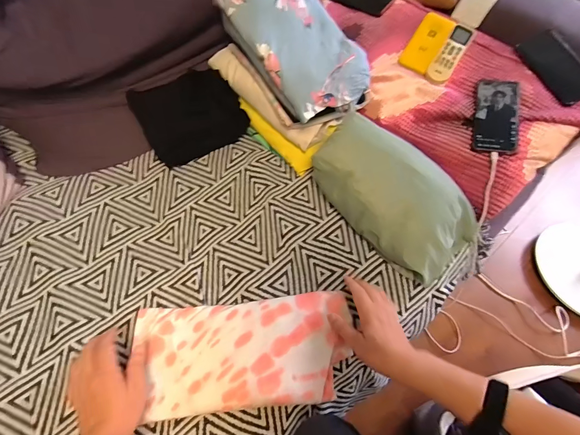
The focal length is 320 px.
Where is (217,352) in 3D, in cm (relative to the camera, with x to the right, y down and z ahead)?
(-11.4, 21.2, 50.2)

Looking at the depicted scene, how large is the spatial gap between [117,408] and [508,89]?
84.1 cm

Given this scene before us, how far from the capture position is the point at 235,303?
1.879ft

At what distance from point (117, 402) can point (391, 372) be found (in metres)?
0.369

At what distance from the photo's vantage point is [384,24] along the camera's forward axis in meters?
0.730

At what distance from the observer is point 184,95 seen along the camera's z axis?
0.707 m

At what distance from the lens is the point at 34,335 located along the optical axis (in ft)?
1.728

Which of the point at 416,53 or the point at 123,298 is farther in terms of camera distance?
the point at 416,53

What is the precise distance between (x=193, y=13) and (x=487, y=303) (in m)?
1.147

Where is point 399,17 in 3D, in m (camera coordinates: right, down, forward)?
(0.250, -0.457, 0.732)

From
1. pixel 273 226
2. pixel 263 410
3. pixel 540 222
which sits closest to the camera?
pixel 263 410

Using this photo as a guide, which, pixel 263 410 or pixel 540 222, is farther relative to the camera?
pixel 540 222

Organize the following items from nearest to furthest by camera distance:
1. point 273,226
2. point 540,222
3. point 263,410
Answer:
1. point 263,410
2. point 273,226
3. point 540,222

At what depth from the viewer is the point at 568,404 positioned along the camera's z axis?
714 mm

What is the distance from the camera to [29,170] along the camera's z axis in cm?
68.8

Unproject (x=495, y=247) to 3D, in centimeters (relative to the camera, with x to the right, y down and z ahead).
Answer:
(73.6, 10.6, 114.9)

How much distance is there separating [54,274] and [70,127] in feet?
1.035

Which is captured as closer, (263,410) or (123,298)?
(263,410)

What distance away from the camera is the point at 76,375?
1.463 feet

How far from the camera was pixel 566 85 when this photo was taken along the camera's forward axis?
0.622 m

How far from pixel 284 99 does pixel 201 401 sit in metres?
0.513

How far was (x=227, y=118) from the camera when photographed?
2.390ft

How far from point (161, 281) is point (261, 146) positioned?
1.174 feet
